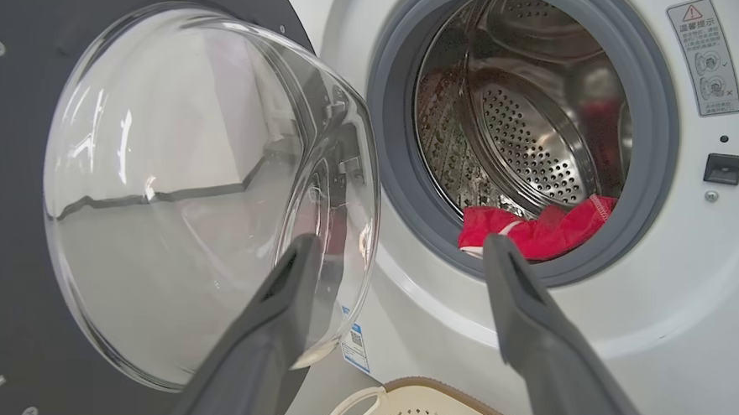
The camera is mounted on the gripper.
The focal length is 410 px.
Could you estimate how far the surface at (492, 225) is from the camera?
51.6 centimetres
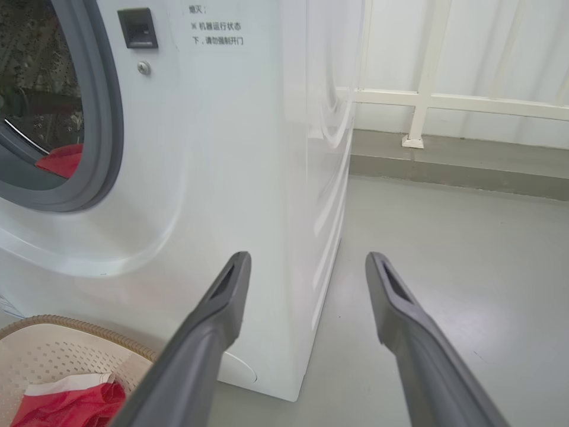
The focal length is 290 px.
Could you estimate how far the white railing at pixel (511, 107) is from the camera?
80.0 centimetres
